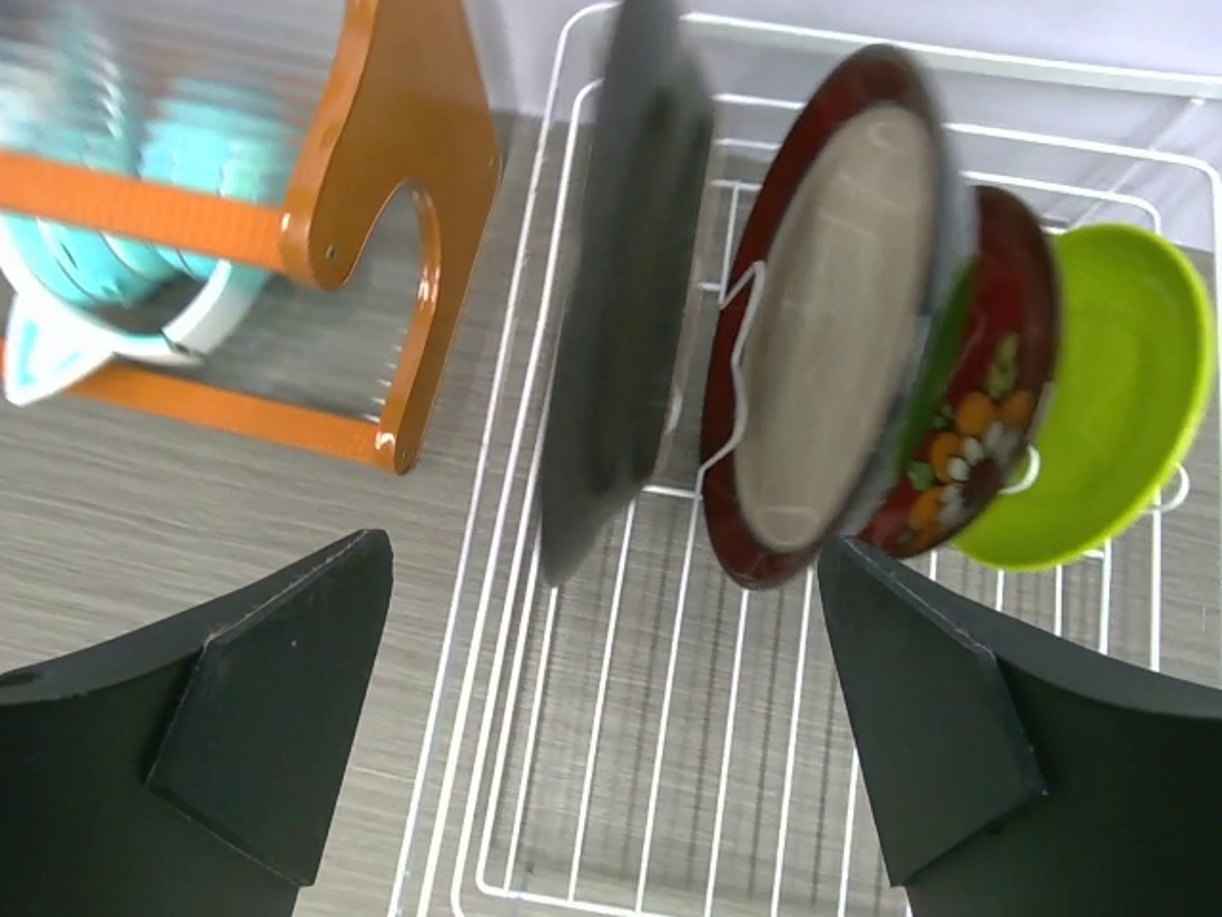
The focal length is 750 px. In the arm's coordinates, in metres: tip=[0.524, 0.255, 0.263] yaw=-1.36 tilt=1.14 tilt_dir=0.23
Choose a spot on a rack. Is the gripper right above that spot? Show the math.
Rack: at (638, 753)
Going straight down, the gripper lands at: (621, 617)
Error right in the picture: about 0.009 m
Error up in the picture: about -0.064 m
Picture right, in the arm's axes = (cos(yaw), sin(yaw)) = (cos(-1.36), sin(-1.36)) = (0.209, -0.978)
Picture up, in the arm's axes = (-sin(yaw), cos(yaw)) = (0.978, 0.209)
Move = error right * picture right + error up * picture up = 0.009 * (0.209, -0.978) + (-0.064) * (0.978, 0.209) = (-0.061, -0.022) m
Goal = tip + move = (0.524, 0.255) + (-0.061, -0.022) = (0.463, 0.233) m
Length of the move = sqrt((-0.061)^2 + (-0.022)^2) = 0.065 m
Lined up (within 0.02 m)? 0.065 >= 0.02, so no
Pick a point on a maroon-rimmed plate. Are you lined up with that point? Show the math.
Maroon-rimmed plate: at (860, 237)
Going straight down, the gripper lands at: (621, 617)
Error right in the picture: about 0.089 m
Error up in the picture: about 0.130 m
Picture right, in the arm's axes = (cos(yaw), sin(yaw)) = (cos(-1.36), sin(-1.36)) = (0.209, -0.978)
Picture up, in the arm's axes = (-sin(yaw), cos(yaw)) = (0.978, 0.209)
Move = error right * picture right + error up * picture up = 0.089 * (0.209, -0.978) + 0.130 * (0.978, 0.209) = (0.146, -0.060) m
Goal = tip + move = (0.524, 0.255) + (0.146, -0.060) = (0.670, 0.195) m
Length of the move = sqrt(0.146^2 + (-0.060)^2) = 0.158 m
Lined up (within 0.02 m)? 0.158 >= 0.02, so no
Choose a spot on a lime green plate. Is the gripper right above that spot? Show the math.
Lime green plate: at (1131, 396)
Going straight down, the gripper lands at: (621, 617)
Error right in the picture: about 0.207 m
Error up in the picture: about 0.084 m
Picture right, in the arm's axes = (cos(yaw), sin(yaw)) = (cos(-1.36), sin(-1.36)) = (0.209, -0.978)
Picture up, in the arm's axes = (-sin(yaw), cos(yaw)) = (0.978, 0.209)
Move = error right * picture right + error up * picture up = 0.207 * (0.209, -0.978) + 0.084 * (0.978, 0.209) = (0.125, -0.185) m
Goal = tip + move = (0.524, 0.255) + (0.125, -0.185) = (0.649, 0.070) m
Length of the move = sqrt(0.125^2 + (-0.185)^2) = 0.223 m
Lined up (within 0.02 m)? 0.223 >= 0.02, so no
